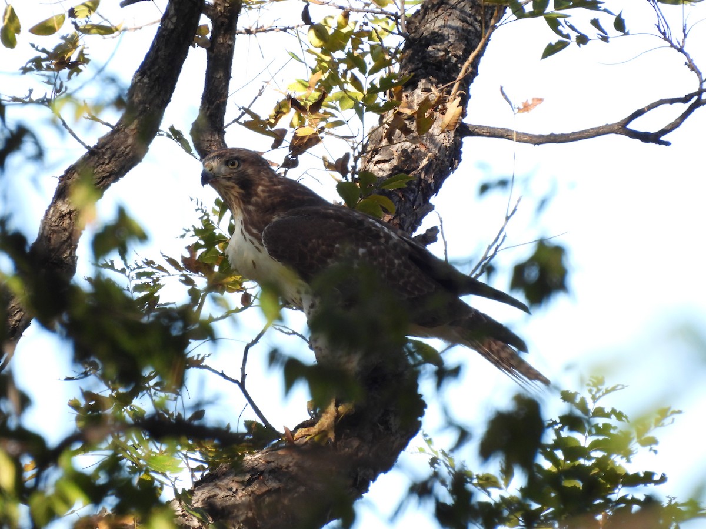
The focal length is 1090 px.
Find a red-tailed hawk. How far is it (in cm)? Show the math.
Position in the image: (350, 235)
Edges: (201, 176), (548, 382)
Span in the image = √((548 - 201)² + (382 - 176)²) = 404 px
True span ≈ 49.0 cm
Depth = focal length · true span / span in the image = 1090 · 49.0 / 404 = 132.2 cm
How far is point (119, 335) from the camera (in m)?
0.70
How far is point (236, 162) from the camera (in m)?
1.48
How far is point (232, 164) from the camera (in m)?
1.48
